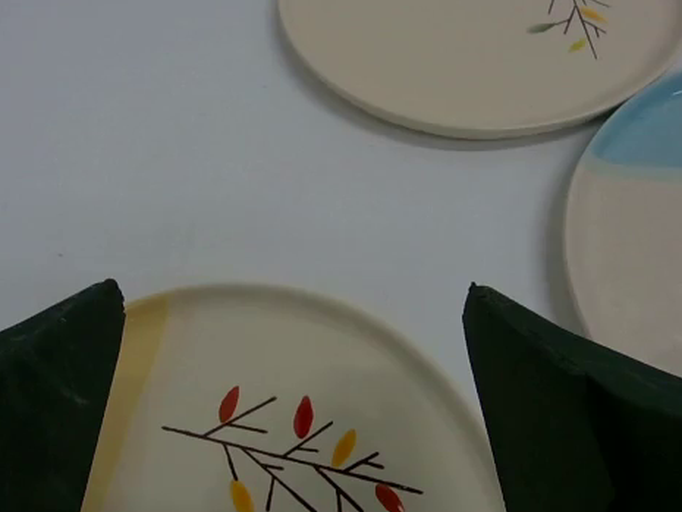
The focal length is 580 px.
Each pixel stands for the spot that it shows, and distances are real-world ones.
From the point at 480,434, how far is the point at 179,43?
25 cm.
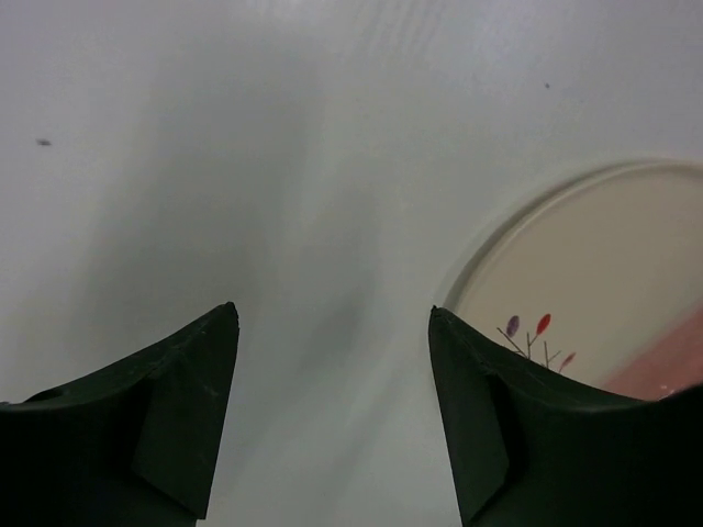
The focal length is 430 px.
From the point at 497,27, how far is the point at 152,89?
14 cm.
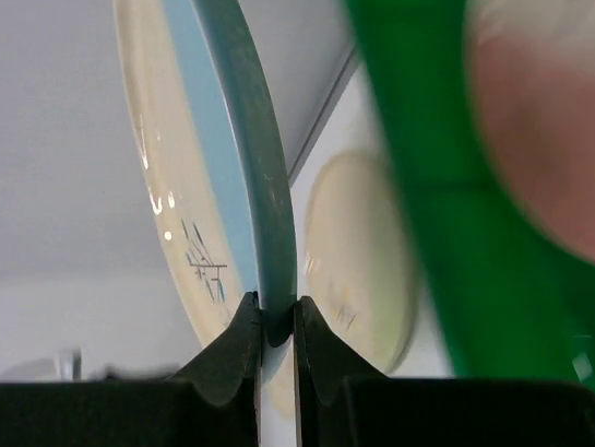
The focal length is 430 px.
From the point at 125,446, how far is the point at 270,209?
9 cm.
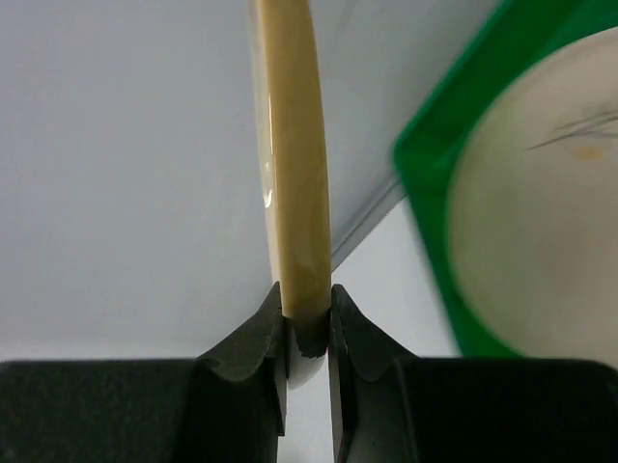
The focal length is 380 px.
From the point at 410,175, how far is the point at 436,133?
5 cm.
